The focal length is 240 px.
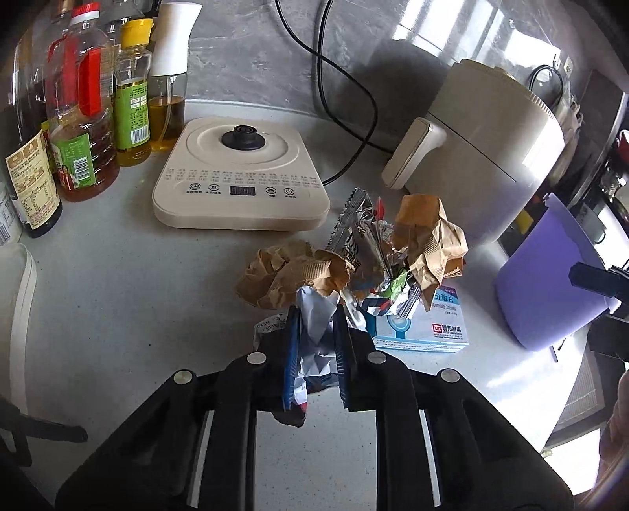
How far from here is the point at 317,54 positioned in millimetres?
257

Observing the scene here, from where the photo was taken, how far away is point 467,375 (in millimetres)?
179

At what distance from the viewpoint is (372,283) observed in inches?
6.16

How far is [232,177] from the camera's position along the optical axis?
220 millimetres

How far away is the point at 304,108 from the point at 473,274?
0.36 metres

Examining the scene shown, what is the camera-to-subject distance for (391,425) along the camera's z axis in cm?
4.8

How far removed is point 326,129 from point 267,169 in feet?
0.60

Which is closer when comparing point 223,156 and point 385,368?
point 385,368

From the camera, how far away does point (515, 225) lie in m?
0.52

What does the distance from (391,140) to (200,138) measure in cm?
34.1

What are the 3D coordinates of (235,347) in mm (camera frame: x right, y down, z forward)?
(-52, 63, 147)

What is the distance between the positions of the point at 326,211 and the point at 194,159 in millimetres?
152

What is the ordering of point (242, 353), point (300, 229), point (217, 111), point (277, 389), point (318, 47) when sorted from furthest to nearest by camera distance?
1. point (217, 111)
2. point (318, 47)
3. point (300, 229)
4. point (242, 353)
5. point (277, 389)

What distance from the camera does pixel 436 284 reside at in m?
0.15

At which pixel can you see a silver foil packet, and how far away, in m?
[354, 232], 0.174 m

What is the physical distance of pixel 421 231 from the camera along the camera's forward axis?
14.4 centimetres

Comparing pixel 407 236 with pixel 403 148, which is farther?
pixel 403 148

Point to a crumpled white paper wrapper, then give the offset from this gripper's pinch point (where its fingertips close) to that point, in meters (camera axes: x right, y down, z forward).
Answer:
(315, 342), offset (0.001, 0.009, -0.019)

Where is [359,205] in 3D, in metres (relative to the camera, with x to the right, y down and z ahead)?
(0.034, -0.034, 0.174)
